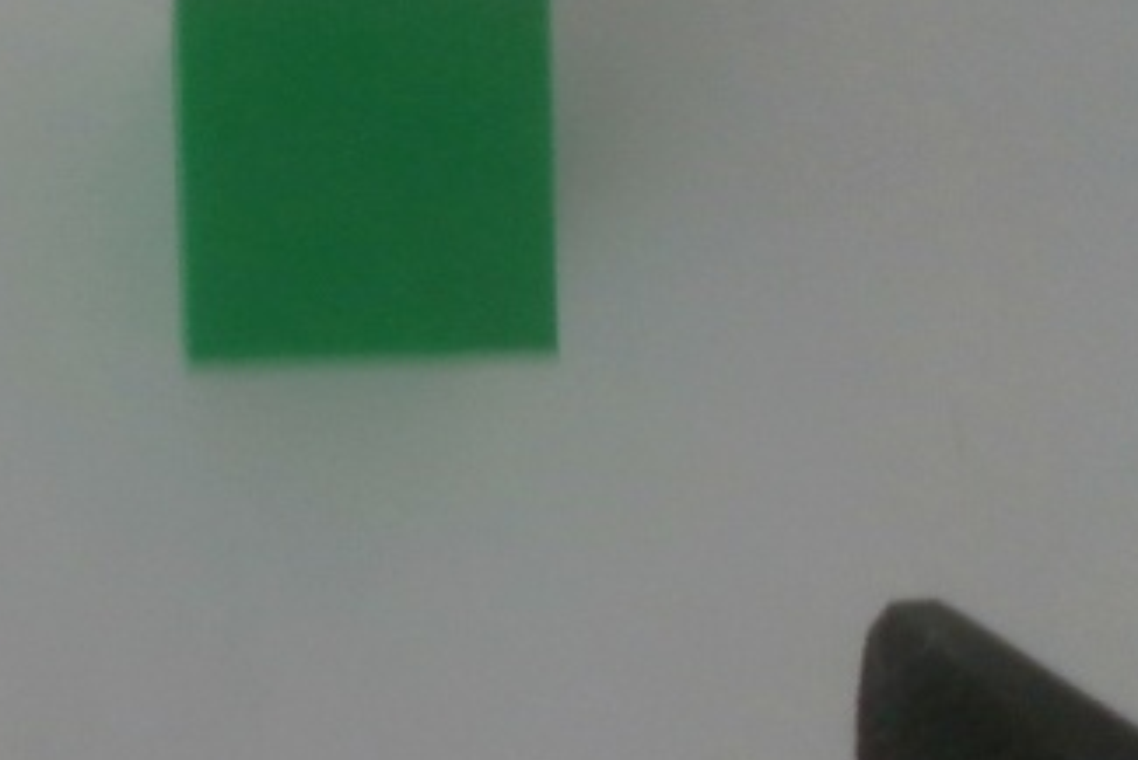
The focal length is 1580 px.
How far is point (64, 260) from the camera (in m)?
0.249
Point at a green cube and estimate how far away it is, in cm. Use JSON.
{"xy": [362, 82], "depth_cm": 20.1}
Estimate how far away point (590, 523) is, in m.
0.260
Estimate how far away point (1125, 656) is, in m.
0.271
